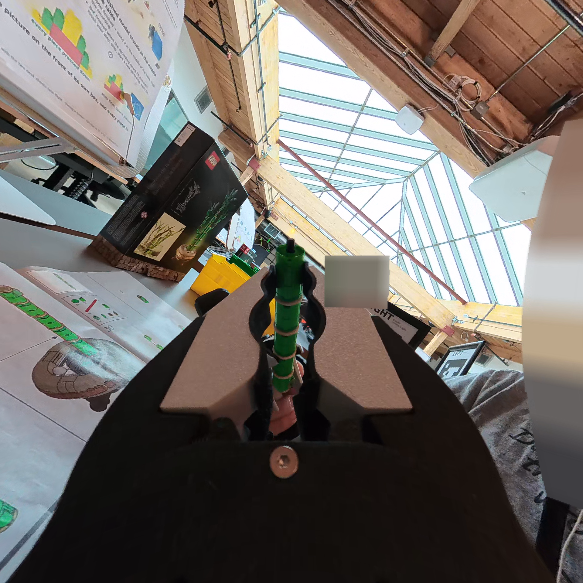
**What's the distance to the green bamboo stalk @ (x=287, y=315) from the camera position?
[A] 0.230m
[B] 0.149m
[C] 0.097m
[D] 0.063m**
[B]

**How far apart, point to point, are the grey table @ (x=47, y=233) and the yellow bin @ (x=217, y=277)?
[A] 0.156m
[B] 0.307m
[C] 0.219m
[D] 0.431m**
[B]

**Give me the direct distance from the spot at pixel (x=523, y=75) to the open instruction booklet @ (x=63, y=331).
[A] 1.559m
[B] 3.376m**
[B]

**How far does the yellow bin @ (x=217, y=277) lie from the point of view of this shot?
[A] 0.596m
[B] 1.245m**
[A]

**Depth estimate for the spot at pixel (x=545, y=519), please.
[A] 0.236m
[B] 0.055m
[C] 0.090m
[D] 0.146m**
[A]

